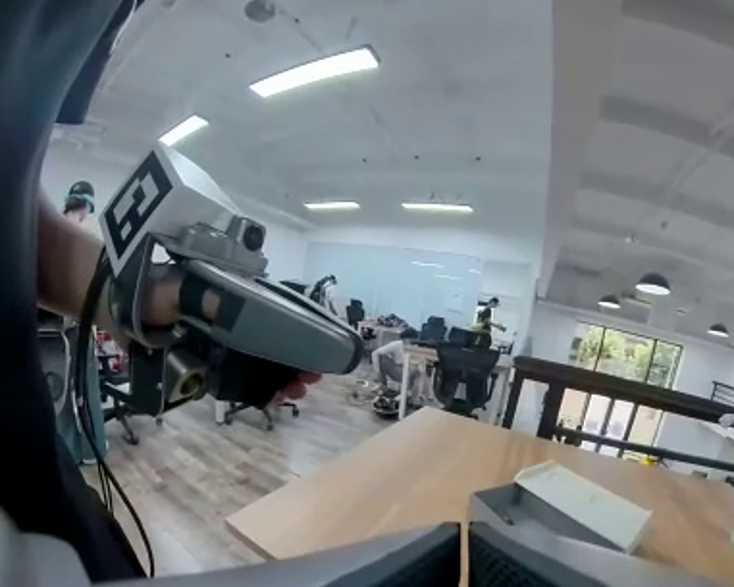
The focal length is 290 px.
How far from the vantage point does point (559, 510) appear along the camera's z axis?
1.048 ft

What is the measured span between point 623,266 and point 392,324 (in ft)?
16.323

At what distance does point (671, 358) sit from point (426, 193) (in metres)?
6.170

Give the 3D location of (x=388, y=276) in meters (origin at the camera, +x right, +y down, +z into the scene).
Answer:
(0.413, -0.353, 6.065)

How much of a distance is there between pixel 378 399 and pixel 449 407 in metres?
0.884

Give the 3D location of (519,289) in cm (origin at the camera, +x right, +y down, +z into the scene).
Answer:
(282.3, -18.9, 510.2)

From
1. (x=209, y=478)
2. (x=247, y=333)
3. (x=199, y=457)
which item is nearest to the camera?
(x=247, y=333)

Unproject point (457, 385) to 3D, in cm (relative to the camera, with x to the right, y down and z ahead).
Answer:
(75.3, 77.7, 231.9)

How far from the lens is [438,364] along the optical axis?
243.5cm

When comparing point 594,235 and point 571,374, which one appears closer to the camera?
point 571,374

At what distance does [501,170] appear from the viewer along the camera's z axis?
14.661 feet

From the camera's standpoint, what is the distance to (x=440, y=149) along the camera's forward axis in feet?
14.985

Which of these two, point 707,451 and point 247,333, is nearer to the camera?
point 247,333

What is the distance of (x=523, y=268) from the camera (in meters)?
5.096

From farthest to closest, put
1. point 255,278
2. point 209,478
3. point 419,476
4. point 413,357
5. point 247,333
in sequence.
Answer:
point 413,357 → point 209,478 → point 419,476 → point 255,278 → point 247,333

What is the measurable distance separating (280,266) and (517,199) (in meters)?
5.022

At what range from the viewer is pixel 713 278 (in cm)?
342.9

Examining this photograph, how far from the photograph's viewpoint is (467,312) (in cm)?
532.5

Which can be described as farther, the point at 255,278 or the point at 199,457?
the point at 199,457

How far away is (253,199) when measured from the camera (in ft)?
20.458

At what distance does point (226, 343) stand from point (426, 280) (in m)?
5.720

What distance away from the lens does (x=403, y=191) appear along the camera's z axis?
612.3cm

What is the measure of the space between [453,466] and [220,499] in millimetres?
1497
